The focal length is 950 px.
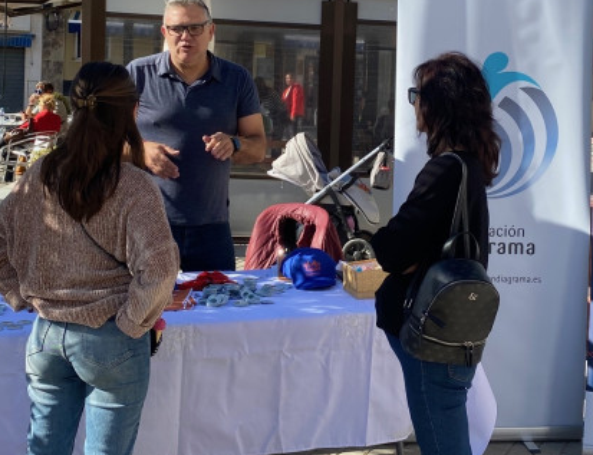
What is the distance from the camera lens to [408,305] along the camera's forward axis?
2.66 meters

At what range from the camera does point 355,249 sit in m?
4.50

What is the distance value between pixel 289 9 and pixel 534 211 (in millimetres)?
5360

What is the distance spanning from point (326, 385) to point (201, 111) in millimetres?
1202

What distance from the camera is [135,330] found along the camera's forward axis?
2484 mm

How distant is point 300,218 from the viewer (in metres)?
4.81

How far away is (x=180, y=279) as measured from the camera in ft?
12.6

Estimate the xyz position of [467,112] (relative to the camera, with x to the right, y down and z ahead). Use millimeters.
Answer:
(481, -323, 2664)

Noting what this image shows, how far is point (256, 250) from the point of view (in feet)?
15.7

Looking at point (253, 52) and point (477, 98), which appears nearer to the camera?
point (477, 98)

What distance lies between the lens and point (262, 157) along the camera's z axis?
407 cm

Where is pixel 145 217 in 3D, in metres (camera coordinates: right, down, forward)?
(-0.39, -0.03, 2.48)

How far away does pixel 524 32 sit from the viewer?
14.2 feet

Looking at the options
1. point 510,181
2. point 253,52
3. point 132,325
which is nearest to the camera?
point 132,325

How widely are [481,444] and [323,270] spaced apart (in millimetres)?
944

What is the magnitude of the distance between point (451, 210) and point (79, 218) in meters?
0.99

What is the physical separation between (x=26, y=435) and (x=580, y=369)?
8.58 feet

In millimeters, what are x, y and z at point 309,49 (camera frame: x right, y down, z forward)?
(127, -1737, 9307)

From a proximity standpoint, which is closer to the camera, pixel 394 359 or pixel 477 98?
pixel 477 98

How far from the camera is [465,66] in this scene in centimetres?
271

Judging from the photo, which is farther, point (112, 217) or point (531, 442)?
point (531, 442)

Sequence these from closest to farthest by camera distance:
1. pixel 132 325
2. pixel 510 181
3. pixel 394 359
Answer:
pixel 132 325 < pixel 394 359 < pixel 510 181

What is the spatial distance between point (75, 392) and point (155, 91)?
5.17ft
